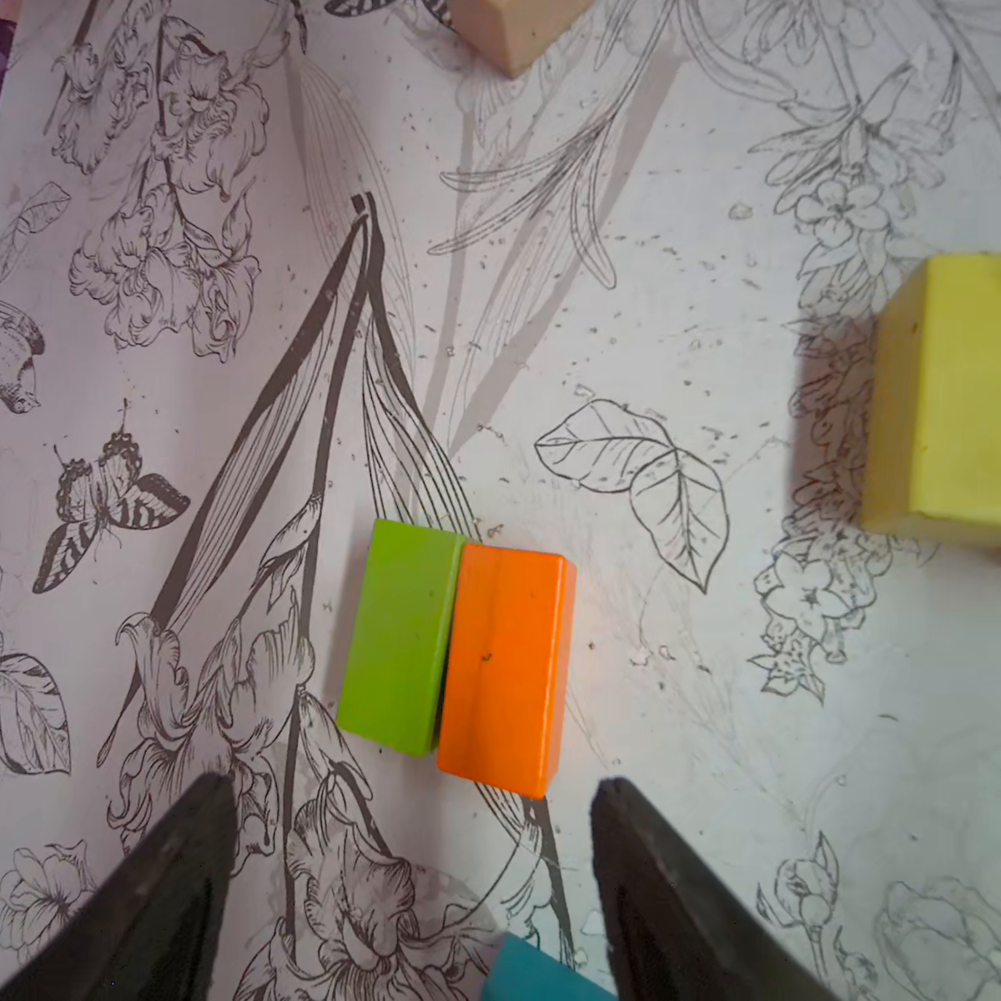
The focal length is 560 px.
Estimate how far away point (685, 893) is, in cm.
6.9
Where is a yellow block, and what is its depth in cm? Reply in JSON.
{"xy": [979, 398], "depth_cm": 12.5}
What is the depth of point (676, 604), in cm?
16.7
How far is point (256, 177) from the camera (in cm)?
26.4
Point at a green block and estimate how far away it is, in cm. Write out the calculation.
Pixel: (412, 565)
Opposite edges: (354, 629), (447, 646)
Span in the image = √((447 - 354)² + (646 - 629)²) = 95 px
Actual span ≈ 3.0 cm
Depth = focal length · actual span / span in the image = 560 · 3.0 / 95 = 17.7 cm
